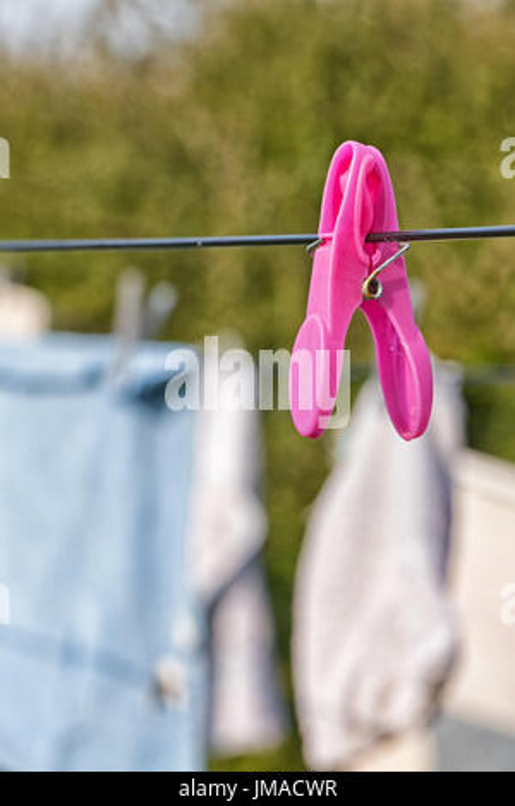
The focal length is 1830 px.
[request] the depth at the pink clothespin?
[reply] The pink clothespin sits about 46.5 cm away.
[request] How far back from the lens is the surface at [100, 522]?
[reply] About 69.7 cm from the camera.
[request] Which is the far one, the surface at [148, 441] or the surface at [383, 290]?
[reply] Looks like the surface at [148, 441].
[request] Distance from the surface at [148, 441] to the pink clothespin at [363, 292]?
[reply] 24.5 cm or so.
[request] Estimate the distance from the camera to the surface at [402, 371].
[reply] Somewhere near 46.7 cm.
